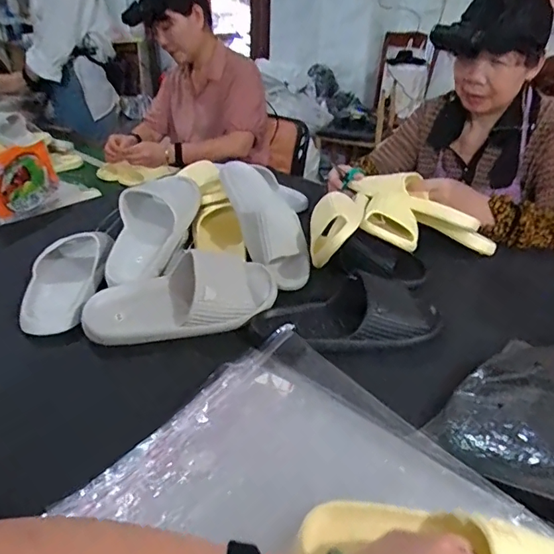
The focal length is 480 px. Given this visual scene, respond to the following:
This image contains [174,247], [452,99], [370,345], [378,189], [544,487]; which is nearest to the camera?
[544,487]

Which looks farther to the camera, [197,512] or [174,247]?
[174,247]

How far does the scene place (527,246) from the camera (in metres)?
0.923

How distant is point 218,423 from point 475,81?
91.1 centimetres

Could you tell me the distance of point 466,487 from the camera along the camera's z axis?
44.0 cm

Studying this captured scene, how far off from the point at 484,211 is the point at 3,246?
95.4 cm

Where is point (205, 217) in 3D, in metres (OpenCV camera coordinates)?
(-0.124, -0.105, 0.838)

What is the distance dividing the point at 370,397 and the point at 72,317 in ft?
1.386

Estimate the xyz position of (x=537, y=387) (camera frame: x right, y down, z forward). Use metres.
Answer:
(0.277, 0.118, 0.511)

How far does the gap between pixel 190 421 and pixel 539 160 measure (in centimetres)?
93.1

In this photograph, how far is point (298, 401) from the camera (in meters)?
0.498

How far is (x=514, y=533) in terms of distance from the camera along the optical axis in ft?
1.214

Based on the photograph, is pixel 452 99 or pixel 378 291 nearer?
pixel 378 291

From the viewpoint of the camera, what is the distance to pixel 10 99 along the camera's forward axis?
196.4 cm

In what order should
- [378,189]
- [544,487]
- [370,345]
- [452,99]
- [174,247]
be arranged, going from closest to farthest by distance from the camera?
[544,487] < [370,345] < [174,247] < [378,189] < [452,99]

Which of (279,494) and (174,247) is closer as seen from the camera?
(279,494)

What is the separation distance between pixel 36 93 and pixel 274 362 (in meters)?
1.958

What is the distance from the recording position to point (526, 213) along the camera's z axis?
0.908 m

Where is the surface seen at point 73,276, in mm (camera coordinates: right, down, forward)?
(-319, -2, 751)

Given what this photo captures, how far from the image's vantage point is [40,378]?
2.188 feet

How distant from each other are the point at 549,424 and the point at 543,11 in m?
0.855

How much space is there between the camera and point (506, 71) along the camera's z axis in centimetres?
99.4

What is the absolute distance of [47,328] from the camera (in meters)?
0.664
